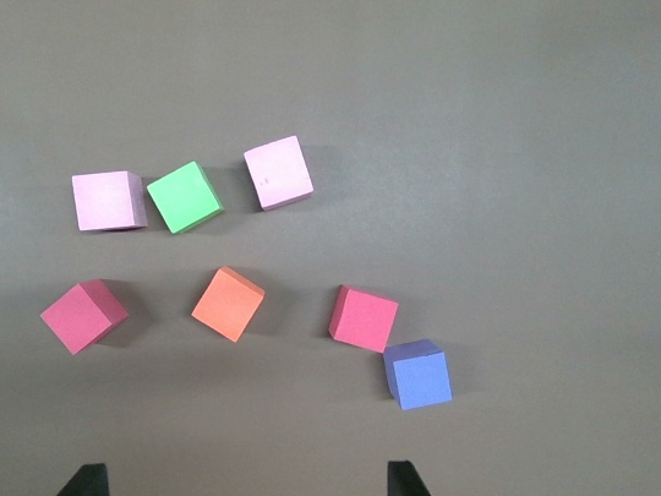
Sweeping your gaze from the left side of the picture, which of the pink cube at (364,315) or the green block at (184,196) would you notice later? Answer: the pink cube
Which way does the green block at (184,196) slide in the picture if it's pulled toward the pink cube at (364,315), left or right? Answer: right
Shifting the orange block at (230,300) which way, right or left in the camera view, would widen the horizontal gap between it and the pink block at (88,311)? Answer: right
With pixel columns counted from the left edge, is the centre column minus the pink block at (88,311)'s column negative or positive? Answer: positive
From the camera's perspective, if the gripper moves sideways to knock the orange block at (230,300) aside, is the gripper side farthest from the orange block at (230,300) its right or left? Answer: right
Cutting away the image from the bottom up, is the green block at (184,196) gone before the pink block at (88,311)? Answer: no
